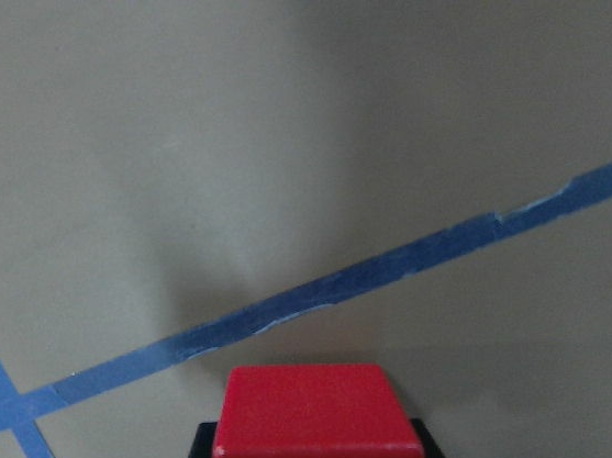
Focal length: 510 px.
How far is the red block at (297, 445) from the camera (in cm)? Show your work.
True size ≈ 4.8 cm
Edge pixels: (213, 445), (421, 445)
Apparent size = 421 - 213 = 208 px
Distance from the camera = focal length * true size / apparent size = 510 * 4.8 / 208 = 11.8 cm
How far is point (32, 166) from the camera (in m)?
0.162
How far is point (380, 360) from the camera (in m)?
0.167
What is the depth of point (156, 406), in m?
0.177
